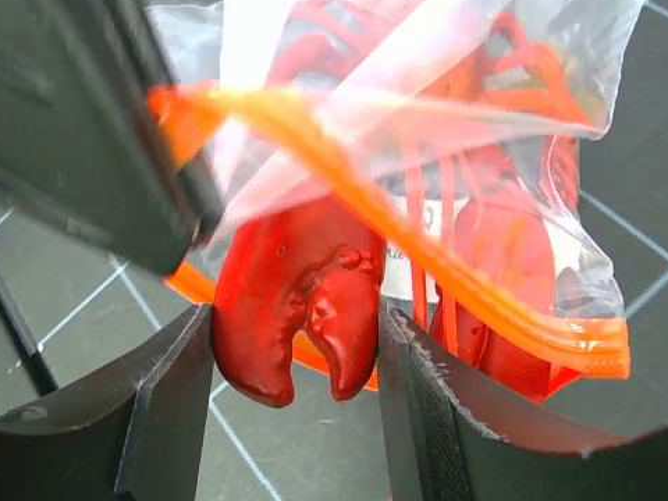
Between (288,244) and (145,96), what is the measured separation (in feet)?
0.176

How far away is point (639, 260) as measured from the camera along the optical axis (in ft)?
0.861

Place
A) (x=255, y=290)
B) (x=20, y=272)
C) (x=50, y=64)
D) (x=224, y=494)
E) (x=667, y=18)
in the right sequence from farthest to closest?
(x=20, y=272) → (x=667, y=18) → (x=224, y=494) → (x=255, y=290) → (x=50, y=64)

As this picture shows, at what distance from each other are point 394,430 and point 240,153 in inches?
2.53

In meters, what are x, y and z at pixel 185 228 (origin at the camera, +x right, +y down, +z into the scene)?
(-0.026, -0.004, 0.093)

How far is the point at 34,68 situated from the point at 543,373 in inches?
5.28

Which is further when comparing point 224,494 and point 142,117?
point 224,494

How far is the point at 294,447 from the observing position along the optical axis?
0.895 feet

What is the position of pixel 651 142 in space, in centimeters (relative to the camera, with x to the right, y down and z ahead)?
(15.9, -5.4, 28.0)

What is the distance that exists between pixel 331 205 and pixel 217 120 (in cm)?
4.7

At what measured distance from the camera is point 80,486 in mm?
57

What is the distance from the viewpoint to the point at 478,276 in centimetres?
12.3

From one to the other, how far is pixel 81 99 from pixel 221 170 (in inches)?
1.03

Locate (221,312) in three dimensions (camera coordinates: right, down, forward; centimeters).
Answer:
(-2.8, 1.5, 13.3)

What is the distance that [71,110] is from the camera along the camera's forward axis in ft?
0.269

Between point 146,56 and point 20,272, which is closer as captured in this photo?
point 146,56

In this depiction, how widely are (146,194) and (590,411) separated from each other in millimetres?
229

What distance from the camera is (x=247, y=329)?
0.430ft

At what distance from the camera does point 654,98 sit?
0.287 m

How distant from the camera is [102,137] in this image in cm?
8.4

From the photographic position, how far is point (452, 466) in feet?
0.232

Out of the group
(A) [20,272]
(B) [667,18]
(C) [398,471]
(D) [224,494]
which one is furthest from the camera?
(A) [20,272]

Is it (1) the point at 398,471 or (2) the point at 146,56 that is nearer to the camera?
(2) the point at 146,56
